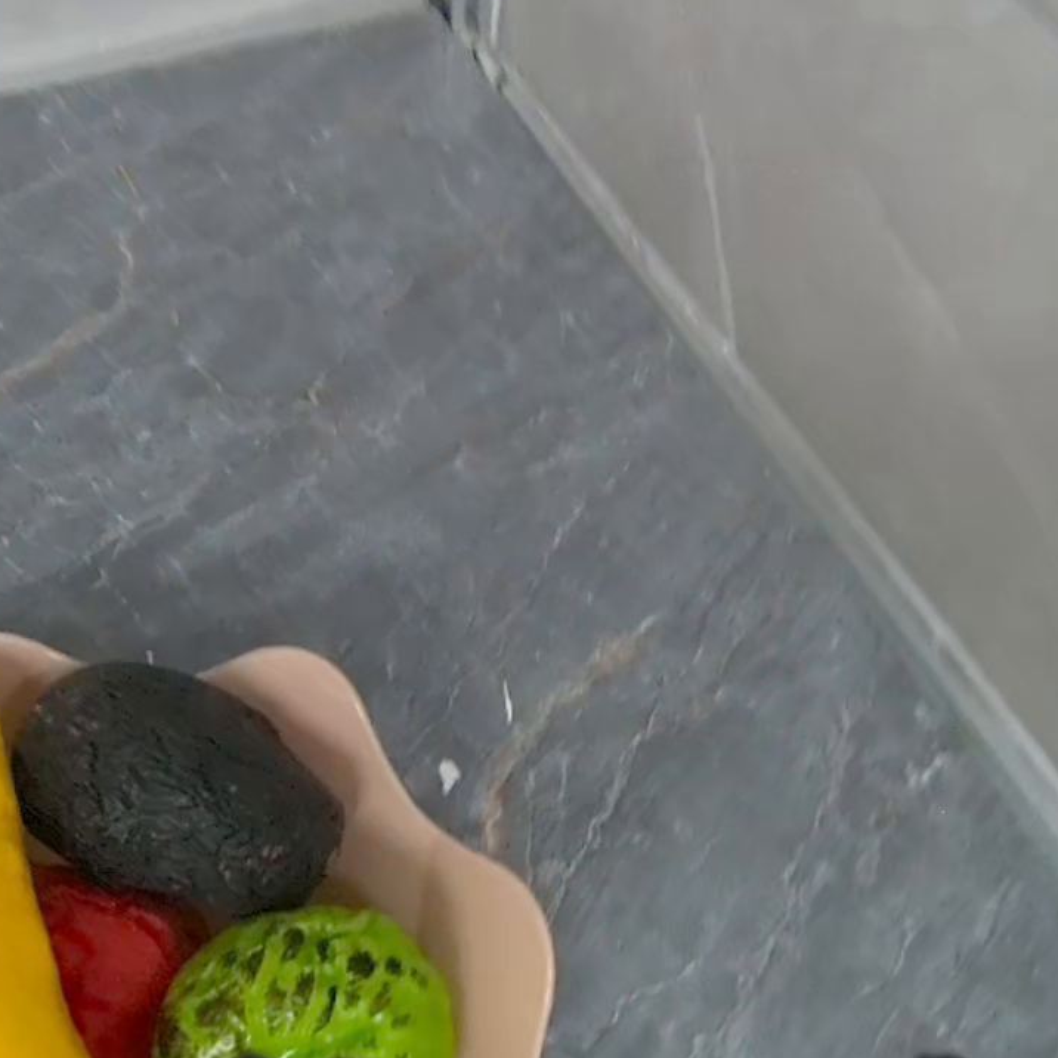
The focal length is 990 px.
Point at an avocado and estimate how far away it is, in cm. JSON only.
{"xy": [167, 794], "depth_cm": 25.2}
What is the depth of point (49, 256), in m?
0.439
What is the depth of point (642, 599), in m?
0.405
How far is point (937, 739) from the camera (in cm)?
39.7
